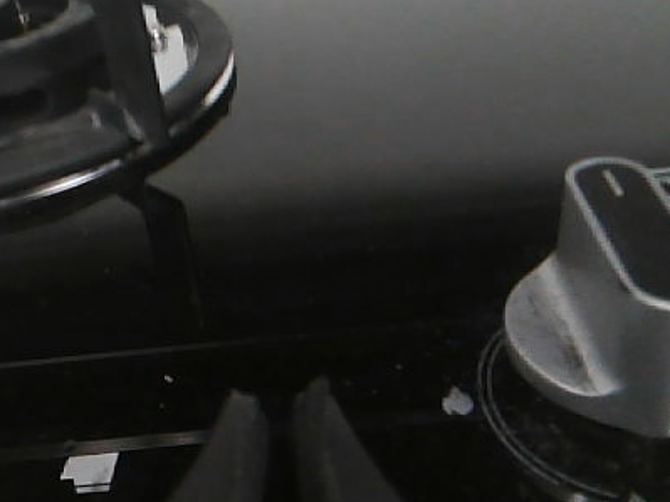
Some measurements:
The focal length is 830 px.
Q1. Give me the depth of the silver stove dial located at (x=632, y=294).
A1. 13.0 centimeters

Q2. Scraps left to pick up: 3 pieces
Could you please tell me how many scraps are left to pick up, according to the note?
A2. 3 pieces

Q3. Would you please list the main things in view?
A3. A burner, a control knob, small pale scraps and gripper fingers

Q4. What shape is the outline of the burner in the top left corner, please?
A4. Round

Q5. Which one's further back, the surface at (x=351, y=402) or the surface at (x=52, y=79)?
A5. the surface at (x=52, y=79)

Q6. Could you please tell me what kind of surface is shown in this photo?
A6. It is the glossy black top of a stove.

